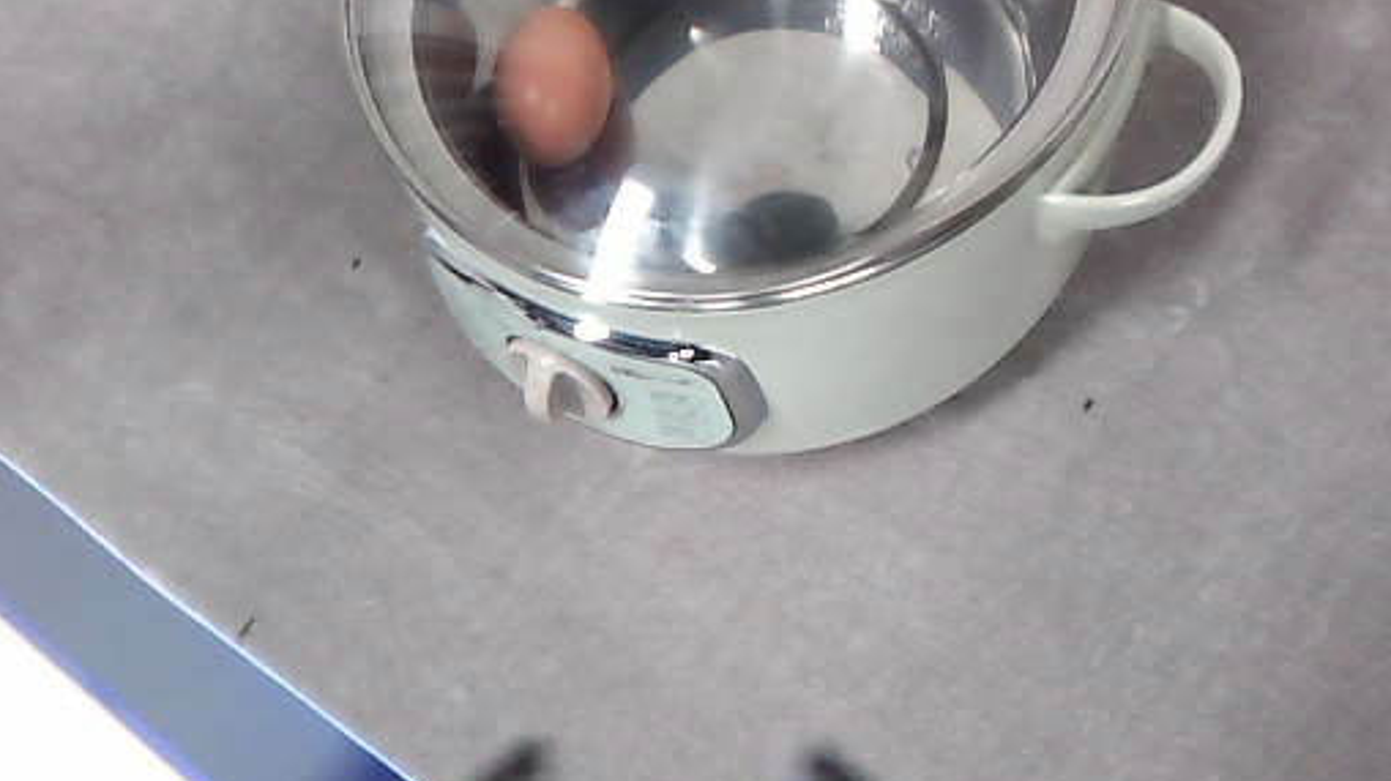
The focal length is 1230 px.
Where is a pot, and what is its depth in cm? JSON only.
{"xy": [834, 195], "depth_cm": 45.4}
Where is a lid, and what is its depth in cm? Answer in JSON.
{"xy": [755, 132], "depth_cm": 47.2}
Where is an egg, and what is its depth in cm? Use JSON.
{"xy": [556, 72], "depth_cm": 44.9}
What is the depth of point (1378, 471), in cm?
42.6
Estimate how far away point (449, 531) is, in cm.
48.1
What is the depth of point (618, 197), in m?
0.47
